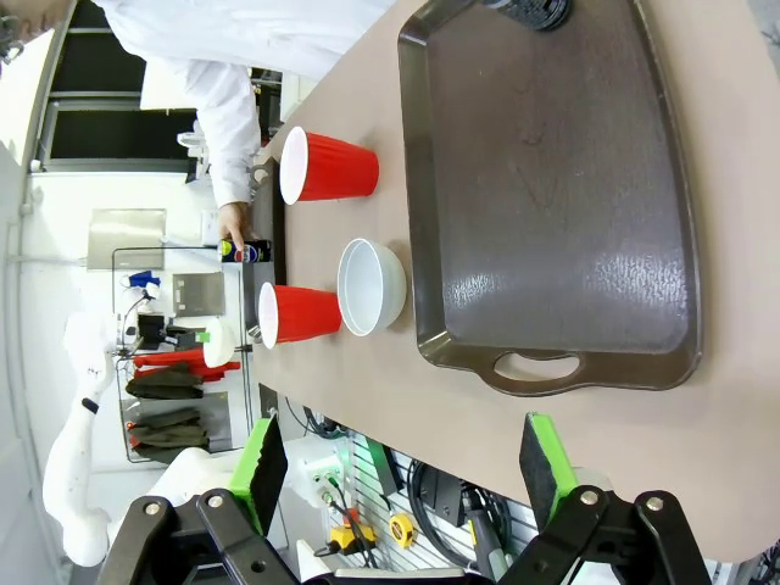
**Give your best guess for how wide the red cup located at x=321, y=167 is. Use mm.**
76 millimeters

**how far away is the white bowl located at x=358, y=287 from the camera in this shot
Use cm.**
56 centimeters

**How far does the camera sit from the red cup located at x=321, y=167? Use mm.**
496 millimeters

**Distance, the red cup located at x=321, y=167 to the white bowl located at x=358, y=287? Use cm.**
16 centimeters

